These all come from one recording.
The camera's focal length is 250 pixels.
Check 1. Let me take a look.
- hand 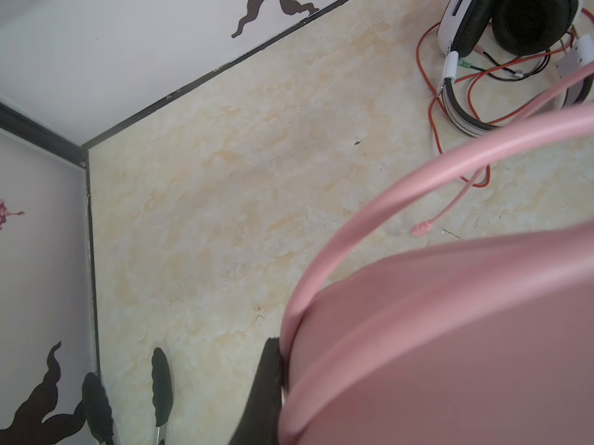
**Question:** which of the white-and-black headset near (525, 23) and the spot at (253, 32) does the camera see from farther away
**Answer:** The spot at (253, 32)

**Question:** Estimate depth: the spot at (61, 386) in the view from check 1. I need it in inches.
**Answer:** 16.1 in

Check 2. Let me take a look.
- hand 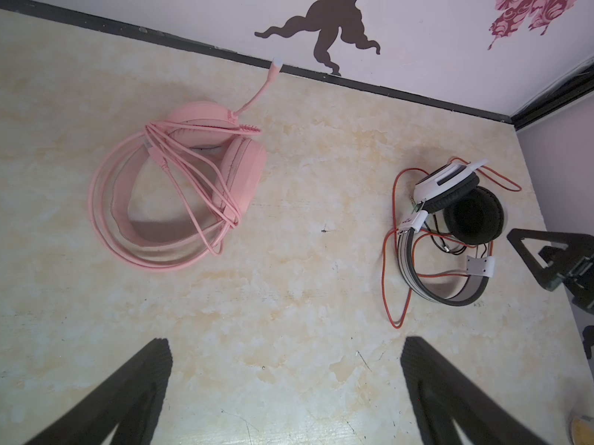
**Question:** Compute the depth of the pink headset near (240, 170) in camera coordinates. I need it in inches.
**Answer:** 11.7 in

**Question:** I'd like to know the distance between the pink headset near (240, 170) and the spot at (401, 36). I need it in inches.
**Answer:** 16.9 in

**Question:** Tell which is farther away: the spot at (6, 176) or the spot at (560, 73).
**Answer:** The spot at (560, 73)

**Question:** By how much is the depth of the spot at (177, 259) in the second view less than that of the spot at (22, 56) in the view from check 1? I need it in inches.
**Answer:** 2.4 in

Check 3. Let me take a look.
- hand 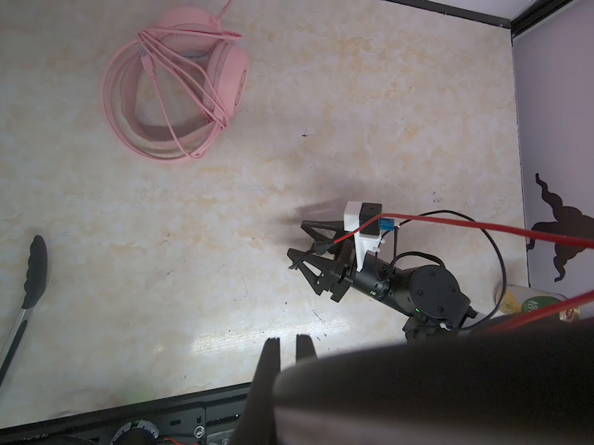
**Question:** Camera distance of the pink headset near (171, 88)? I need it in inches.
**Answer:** 15.8 in

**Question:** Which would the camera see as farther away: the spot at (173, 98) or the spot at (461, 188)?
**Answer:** The spot at (461, 188)

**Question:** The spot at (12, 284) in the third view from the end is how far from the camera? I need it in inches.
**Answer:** 15.4 in

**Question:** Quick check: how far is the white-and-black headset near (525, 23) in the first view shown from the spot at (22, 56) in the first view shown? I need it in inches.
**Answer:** 31.8 in

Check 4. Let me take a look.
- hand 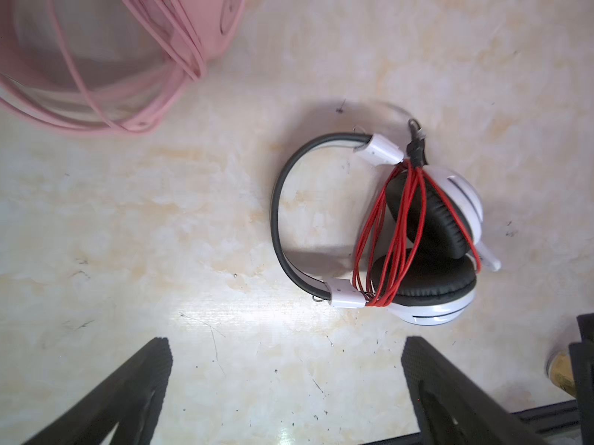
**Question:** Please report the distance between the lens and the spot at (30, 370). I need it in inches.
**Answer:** 8.8 in

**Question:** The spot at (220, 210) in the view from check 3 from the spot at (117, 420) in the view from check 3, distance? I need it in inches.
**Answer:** 13.1 in

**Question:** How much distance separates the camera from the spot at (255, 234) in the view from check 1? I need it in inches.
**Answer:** 16.3 in

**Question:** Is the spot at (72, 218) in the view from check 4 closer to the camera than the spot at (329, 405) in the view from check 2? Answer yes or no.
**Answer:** Yes

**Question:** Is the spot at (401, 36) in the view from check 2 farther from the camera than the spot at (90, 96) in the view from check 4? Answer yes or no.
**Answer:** Yes

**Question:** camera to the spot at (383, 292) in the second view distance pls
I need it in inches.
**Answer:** 16.2 in

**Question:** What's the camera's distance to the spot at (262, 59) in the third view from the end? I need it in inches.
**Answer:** 19.0 in

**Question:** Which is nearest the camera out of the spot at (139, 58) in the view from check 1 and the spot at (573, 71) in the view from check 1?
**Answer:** The spot at (573, 71) in the view from check 1

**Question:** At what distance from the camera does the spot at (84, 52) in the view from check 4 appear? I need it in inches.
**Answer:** 7.8 in

